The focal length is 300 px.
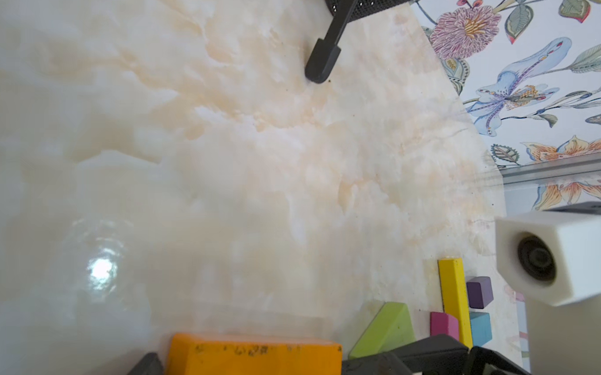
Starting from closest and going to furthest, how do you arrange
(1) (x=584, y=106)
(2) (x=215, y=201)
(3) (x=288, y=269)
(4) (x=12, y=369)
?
(4) (x=12, y=369) → (2) (x=215, y=201) → (3) (x=288, y=269) → (1) (x=584, y=106)

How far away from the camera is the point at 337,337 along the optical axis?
0.550ft

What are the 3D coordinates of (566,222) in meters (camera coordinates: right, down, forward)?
(0.092, 0.012, 0.113)

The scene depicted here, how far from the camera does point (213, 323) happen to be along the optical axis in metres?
0.11

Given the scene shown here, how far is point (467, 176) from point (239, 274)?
0.44 m

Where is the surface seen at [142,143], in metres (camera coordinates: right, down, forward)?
(-0.055, -0.014, 0.100)

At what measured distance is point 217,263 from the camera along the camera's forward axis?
11.5 cm

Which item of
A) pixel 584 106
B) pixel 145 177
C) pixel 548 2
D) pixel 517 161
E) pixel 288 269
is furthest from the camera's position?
pixel 517 161

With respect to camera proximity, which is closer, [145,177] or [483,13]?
[145,177]

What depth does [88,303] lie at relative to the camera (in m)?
0.08

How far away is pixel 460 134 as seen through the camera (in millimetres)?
477

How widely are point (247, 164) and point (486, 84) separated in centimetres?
53.8

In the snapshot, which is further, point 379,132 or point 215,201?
point 379,132

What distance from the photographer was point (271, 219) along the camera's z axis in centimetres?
14.2

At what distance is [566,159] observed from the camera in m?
0.72

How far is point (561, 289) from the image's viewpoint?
11.1 cm

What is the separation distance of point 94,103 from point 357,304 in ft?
0.56

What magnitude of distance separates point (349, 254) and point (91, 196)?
14.6 centimetres

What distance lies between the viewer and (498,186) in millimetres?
676

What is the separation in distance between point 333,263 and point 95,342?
0.408 ft

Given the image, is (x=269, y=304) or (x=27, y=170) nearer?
(x=27, y=170)

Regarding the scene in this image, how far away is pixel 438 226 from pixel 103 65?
0.33 metres

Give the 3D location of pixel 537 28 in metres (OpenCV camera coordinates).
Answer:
(0.310, -0.195, 0.437)
